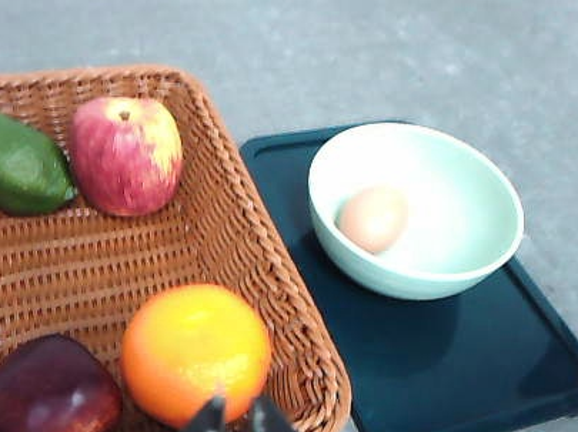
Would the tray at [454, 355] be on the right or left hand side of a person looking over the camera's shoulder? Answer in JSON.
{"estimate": "right"}

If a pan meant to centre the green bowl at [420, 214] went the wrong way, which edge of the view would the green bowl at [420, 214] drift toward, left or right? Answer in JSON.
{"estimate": "right"}

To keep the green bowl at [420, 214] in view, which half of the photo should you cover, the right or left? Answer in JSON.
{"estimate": "left"}

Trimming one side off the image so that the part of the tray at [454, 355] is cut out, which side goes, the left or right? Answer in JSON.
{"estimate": "right"}

